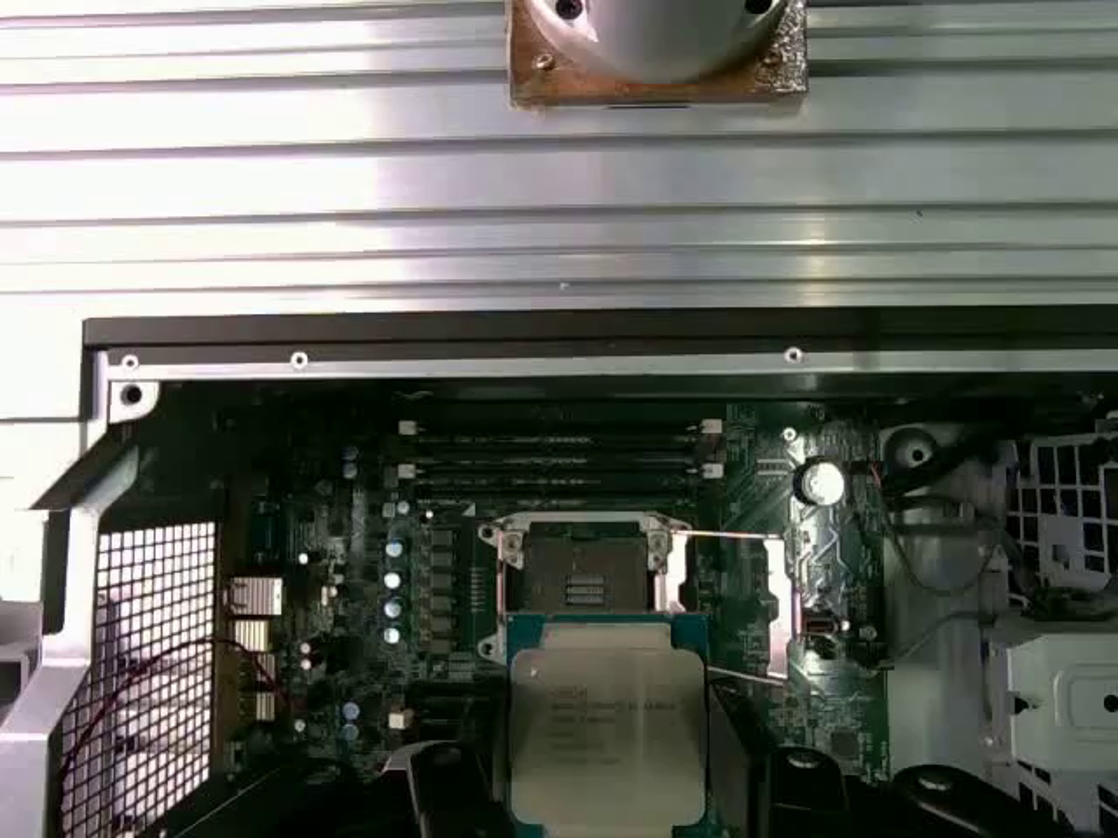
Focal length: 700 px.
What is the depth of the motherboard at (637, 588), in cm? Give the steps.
Actual size ≈ 30.4 cm
Edges: (228, 602), (881, 580)
Apparent size = √((881 - 228)² + (602 - 580)²) = 653 px
Distance from the camera = focal length × actual size / apparent size = 700 × 30.4 / 653 = 32.6 cm
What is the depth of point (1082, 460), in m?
0.282
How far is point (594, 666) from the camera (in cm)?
14.9
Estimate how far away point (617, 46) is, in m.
0.344
